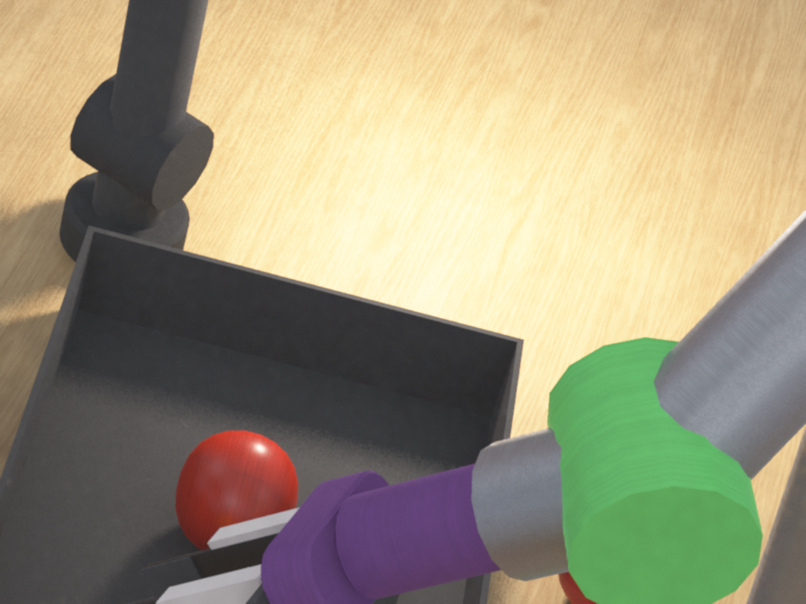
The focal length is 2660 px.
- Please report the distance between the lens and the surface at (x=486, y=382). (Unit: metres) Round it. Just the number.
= 1.8
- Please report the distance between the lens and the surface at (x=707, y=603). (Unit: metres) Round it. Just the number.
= 1.1
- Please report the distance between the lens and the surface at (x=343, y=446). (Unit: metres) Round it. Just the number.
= 1.8
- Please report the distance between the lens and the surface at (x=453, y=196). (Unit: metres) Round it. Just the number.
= 2.0
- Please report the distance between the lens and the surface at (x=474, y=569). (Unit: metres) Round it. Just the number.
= 1.1
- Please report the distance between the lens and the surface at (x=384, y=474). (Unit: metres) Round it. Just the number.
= 1.8
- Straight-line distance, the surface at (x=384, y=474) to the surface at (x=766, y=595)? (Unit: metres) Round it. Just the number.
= 0.5
